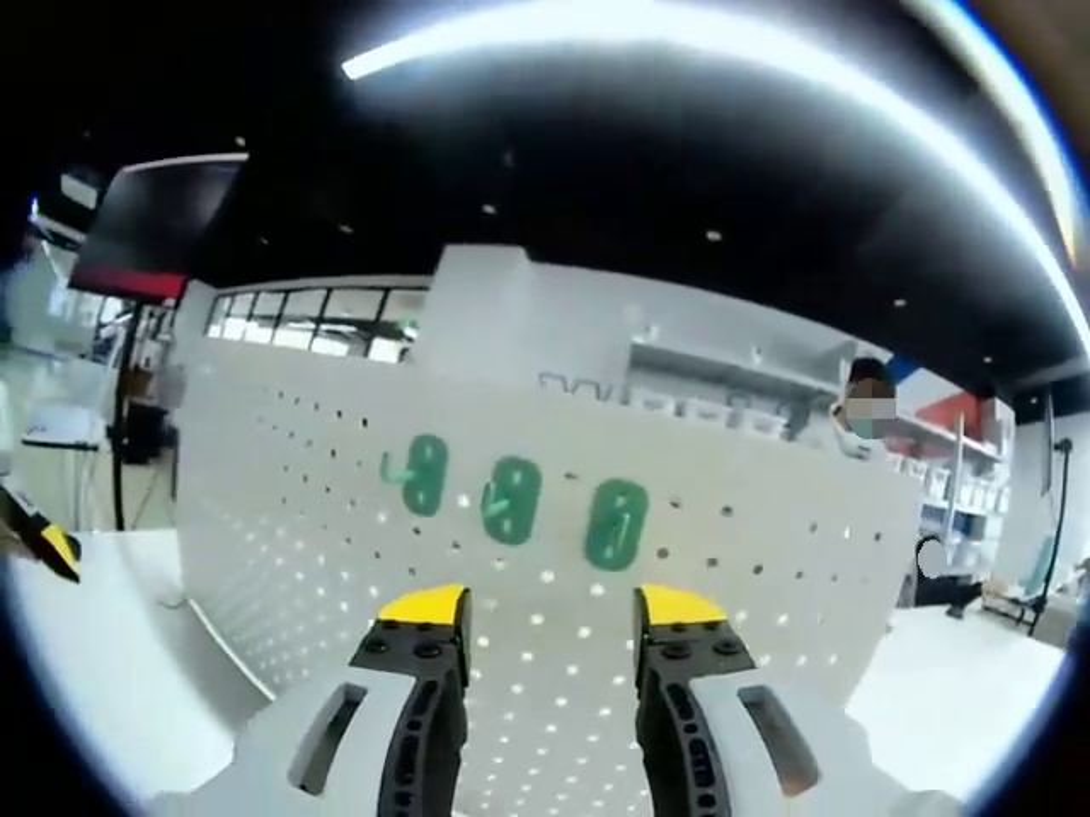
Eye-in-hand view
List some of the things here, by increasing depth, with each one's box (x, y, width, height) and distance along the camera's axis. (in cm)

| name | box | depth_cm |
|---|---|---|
| green plastic hook | [605, 512, 25, 46] | 16.4 |
| green plastic hook | [480, 482, 31, 37] | 17.8 |
| white pegboard | [177, 340, 743, 477] | 20.8 |
| white storage bin | [743, 408, 44, 31] | 179.6 |
| white storage bin | [683, 398, 49, 29] | 192.8 |
| white storage bin | [630, 390, 48, 25] | 197.5 |
| white shelf | [630, 339, 210, 66] | 208.8 |

